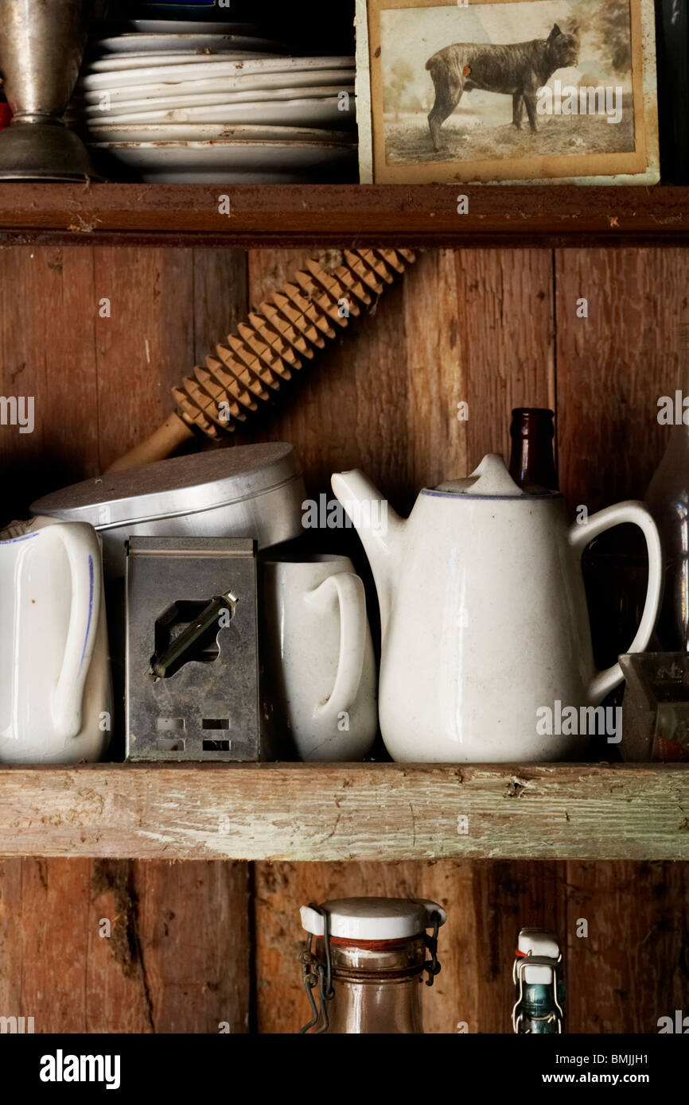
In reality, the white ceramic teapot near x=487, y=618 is 0.6ft wide.
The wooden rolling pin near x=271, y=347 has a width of 0.2ft.
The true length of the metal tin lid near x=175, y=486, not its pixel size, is 0.6ft.
